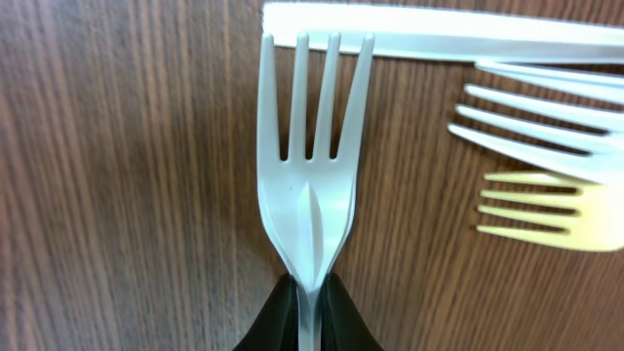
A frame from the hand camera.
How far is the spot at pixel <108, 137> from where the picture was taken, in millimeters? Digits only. 81
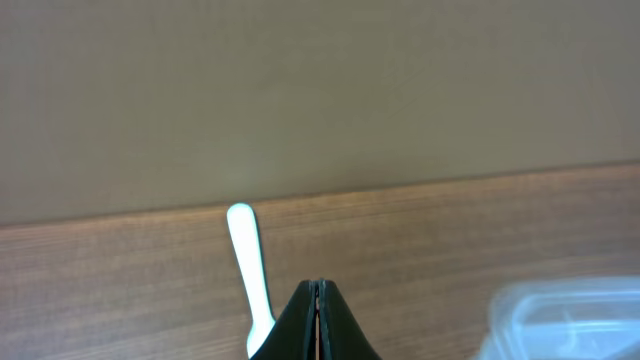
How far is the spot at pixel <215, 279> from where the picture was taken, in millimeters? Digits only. 246
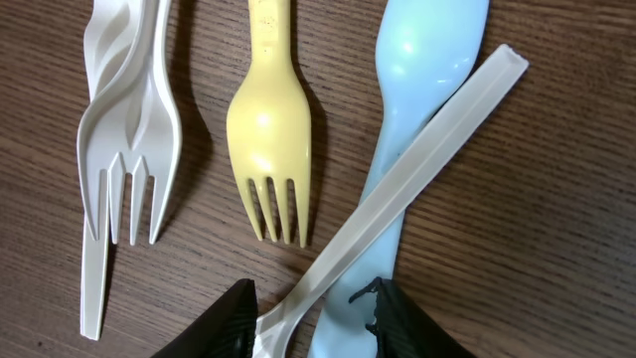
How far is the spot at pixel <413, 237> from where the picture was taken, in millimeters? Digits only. 102
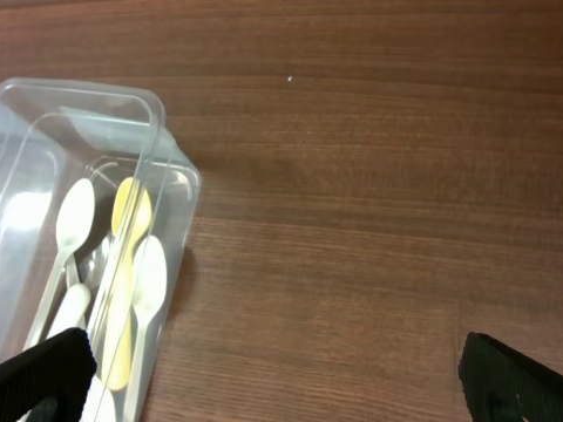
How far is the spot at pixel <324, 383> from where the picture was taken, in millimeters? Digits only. 258
